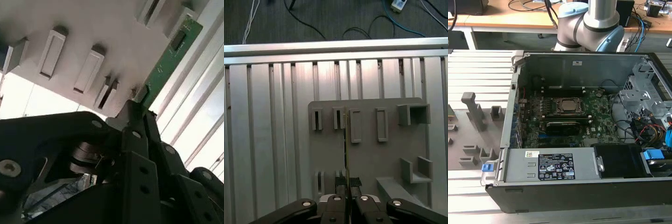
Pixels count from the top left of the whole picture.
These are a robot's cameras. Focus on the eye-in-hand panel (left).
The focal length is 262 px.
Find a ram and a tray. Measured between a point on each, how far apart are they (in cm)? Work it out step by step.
Ram: at (169, 58), depth ~ 15.8 cm
Tray: at (89, 16), depth ~ 28.5 cm
Difference across the image ~ 10.4 cm
Depth difference = 28.5 - 15.8 = 12.7 cm
Straight-line distance = sqrt(difference across the image**2 + depth difference**2) = sqrt(10.4**2 + 12.7**2) = 16.4 cm
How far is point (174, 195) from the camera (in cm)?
10.1
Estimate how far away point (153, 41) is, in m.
0.297
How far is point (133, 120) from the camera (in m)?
0.138
